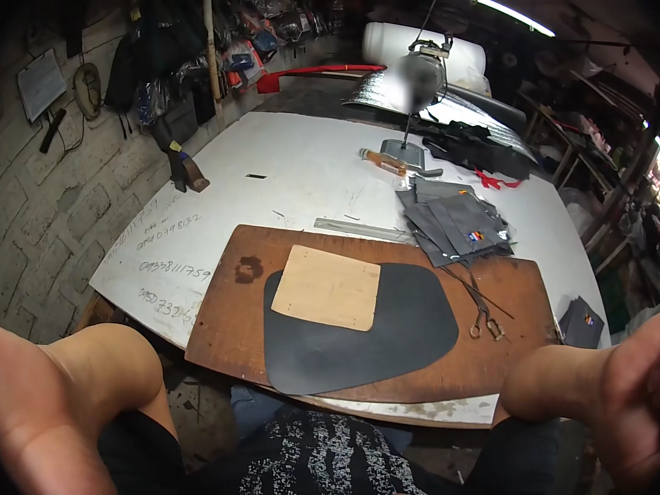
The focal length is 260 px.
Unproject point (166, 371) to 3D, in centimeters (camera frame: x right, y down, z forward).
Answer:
(-82.7, 61.6, 97.4)

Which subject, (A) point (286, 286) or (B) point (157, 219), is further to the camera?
(B) point (157, 219)

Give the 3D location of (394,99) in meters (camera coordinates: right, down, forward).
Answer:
(0.367, -0.862, 1.267)

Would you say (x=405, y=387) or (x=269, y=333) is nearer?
(x=405, y=387)

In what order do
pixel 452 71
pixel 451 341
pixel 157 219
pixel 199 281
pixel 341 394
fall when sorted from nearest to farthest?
pixel 341 394 → pixel 451 341 → pixel 199 281 → pixel 157 219 → pixel 452 71

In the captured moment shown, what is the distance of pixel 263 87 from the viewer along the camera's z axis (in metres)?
1.683

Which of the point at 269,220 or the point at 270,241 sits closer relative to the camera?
the point at 270,241

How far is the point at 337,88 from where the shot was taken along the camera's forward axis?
4.943 feet

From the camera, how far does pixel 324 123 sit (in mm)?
1126

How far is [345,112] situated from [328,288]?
1.051 meters

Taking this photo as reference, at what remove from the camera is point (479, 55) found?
1413 mm

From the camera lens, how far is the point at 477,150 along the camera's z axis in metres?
0.912

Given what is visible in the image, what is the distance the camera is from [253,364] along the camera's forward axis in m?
0.453

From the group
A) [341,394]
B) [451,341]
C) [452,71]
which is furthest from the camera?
[452,71]

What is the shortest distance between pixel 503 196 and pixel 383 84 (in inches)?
39.70

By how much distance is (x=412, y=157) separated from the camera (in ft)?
3.108

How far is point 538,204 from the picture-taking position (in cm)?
83.7

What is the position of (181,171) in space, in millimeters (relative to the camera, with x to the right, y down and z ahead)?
(-531, -273, 764)

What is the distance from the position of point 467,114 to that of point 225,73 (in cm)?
154.3

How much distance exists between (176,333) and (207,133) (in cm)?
177.2

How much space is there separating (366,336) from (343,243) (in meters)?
0.250

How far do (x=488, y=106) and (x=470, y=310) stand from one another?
57.05 inches

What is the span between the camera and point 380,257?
2.039ft
